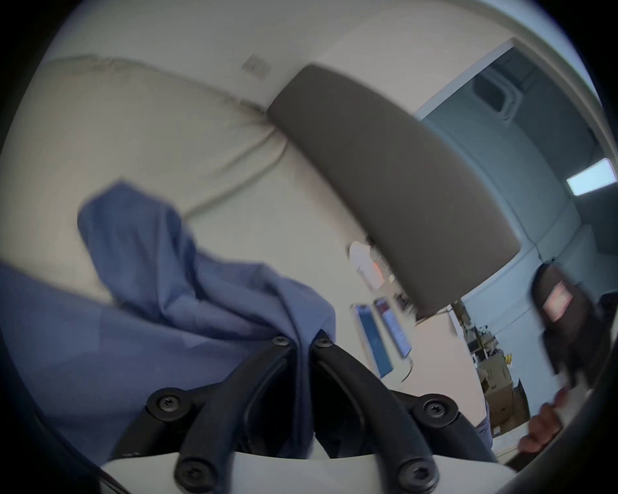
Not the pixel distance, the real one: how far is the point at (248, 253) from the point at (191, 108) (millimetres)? They're about 438 millimetres apart.
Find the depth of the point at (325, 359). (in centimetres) The depth is 7.3 centimetres.
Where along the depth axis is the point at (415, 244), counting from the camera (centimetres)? 59.6 centimetres.
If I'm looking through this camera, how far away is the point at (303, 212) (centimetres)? That's 38.1 centimetres.
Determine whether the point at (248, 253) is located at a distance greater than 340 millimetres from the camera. Nope
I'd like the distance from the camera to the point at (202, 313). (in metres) Depth: 0.122 metres.
